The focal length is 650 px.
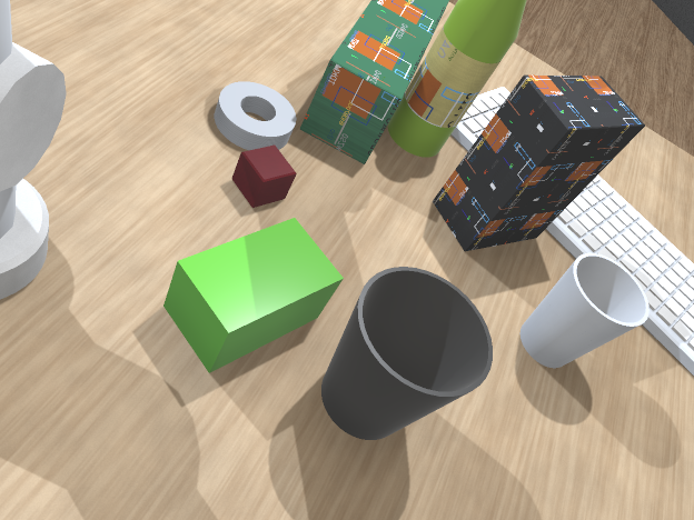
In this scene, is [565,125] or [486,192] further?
[486,192]

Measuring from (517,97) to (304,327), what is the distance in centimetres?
24.5

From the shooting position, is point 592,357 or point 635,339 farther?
point 635,339

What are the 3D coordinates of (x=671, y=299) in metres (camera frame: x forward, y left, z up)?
(0.633, -0.312, -0.038)

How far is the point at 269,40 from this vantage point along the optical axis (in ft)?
2.19

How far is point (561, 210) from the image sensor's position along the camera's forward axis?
1.986 ft

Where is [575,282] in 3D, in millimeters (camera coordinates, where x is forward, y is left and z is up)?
(481, -168, -17)

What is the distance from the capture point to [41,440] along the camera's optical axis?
1.147 ft

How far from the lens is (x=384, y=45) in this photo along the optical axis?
0.59 metres

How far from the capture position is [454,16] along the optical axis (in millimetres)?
559

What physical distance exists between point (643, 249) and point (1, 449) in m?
0.60

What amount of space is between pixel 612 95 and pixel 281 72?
0.998 ft

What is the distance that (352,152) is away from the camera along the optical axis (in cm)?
59.9

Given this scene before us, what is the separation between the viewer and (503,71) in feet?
2.70

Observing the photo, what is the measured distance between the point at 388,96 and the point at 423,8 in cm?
16.9

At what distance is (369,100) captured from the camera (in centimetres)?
55.8

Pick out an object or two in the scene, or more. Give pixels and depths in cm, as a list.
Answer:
- box (535, 159): 50.6 cm
- cup (413, 345): 44.3 cm
